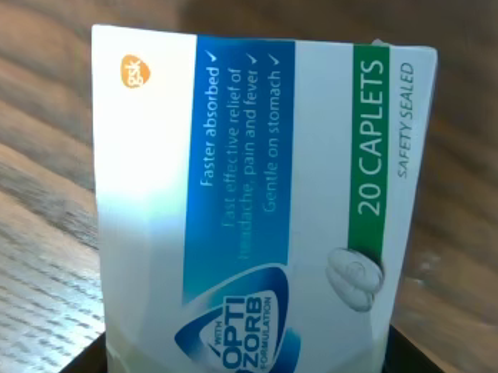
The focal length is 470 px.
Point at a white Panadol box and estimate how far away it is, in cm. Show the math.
Pixel: (261, 130)
Edges: (100, 226), (406, 246)
Size in the image = sqrt((406 - 100)**2 + (246 - 226)**2) = 307 px
Actual size ~ 4.5 cm
Distance from the camera = focal length * actual size / size in the image = 470 * 4.5 / 307 = 6.9 cm
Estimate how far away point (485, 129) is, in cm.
11.8
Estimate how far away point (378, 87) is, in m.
0.07
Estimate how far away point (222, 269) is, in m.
0.07
